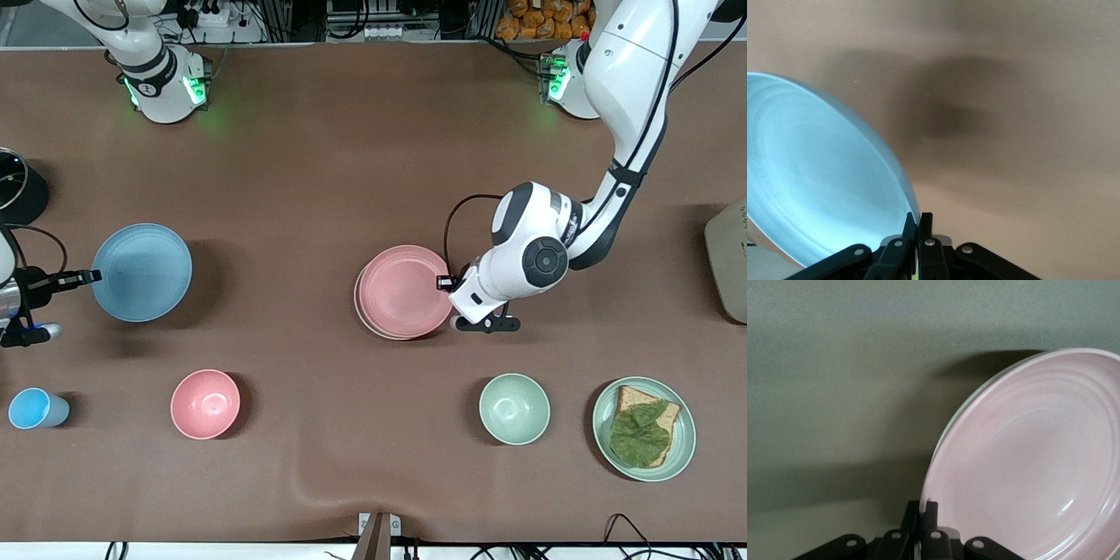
(1) Please determine whether the point at 810,510 is closer to the camera than the point at 851,364. Write 1 for yes and 0 for no.
Solution: 0
(2) how far is it the pink plate at 1048,466 to the point at 810,510
Solution: 17.5 cm
(3) what depth is the pink plate at 1048,466 at
Solution: 17.8 cm
(4) Camera-to-point at 1045,474 range?
Solution: 17.9 cm
(5) What's the depth to the point at 1108,414?
Solution: 17.0 cm
(6) Give me the depth of the point at 1055,299.
Solution: 17.3 cm
(7) Depth of the point at 1023,540 from the viewer?
Solution: 18.8 cm
